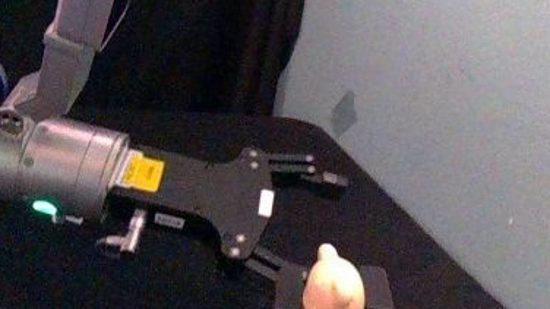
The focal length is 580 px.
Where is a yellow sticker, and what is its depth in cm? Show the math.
Position in the image: (142, 173)
Edges: (126, 167), (161, 178)
Span in the image = √((161 - 126)² + (178 - 167)²) = 37 px
True span ≈ 2.2 cm
Distance from the camera = focal length · true span / span in the image = 580 · 2.2 / 37 = 34.5 cm
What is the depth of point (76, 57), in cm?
27.6
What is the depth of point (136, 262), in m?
0.48
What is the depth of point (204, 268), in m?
0.50
